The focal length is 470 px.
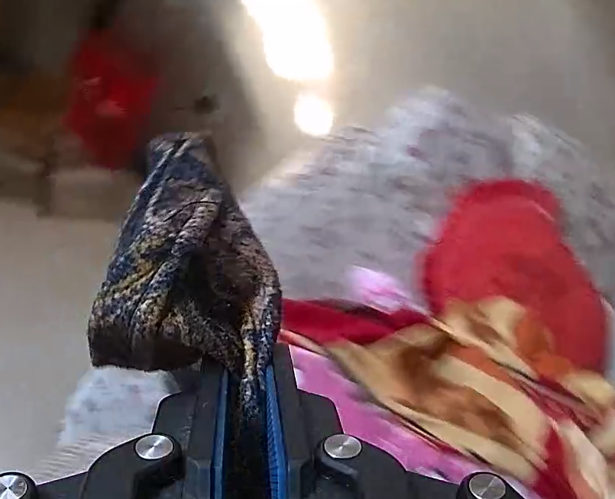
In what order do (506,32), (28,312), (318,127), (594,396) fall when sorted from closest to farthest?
(594,396)
(28,312)
(506,32)
(318,127)

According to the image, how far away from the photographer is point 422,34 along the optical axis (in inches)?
42.26

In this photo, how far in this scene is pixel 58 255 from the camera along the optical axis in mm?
1018

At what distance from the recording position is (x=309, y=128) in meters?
1.295

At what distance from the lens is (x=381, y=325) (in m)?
0.535

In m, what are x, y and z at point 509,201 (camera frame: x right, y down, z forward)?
(0.394, -0.092, 0.853)

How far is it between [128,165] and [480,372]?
49.19 inches

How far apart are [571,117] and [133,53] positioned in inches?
50.47

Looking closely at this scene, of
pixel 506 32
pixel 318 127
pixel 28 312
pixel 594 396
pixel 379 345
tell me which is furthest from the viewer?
pixel 318 127

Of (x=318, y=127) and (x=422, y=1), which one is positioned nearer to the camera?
(x=422, y=1)

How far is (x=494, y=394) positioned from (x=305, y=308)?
0.253 meters

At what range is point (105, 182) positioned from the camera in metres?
1.301

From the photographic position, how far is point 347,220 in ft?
2.664

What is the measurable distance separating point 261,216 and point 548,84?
2.732 ft

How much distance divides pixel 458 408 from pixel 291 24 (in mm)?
1068

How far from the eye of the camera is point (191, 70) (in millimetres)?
1312

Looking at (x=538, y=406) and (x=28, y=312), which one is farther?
(x=28, y=312)

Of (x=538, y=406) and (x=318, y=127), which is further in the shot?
(x=318, y=127)

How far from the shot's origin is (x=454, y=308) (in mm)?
680

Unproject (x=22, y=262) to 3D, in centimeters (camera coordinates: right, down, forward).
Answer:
(-65.0, 3.2, 93.8)

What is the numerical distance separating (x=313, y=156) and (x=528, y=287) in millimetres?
488

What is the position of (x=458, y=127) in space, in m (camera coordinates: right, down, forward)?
(0.306, -0.242, 0.889)

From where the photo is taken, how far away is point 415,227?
3.035ft
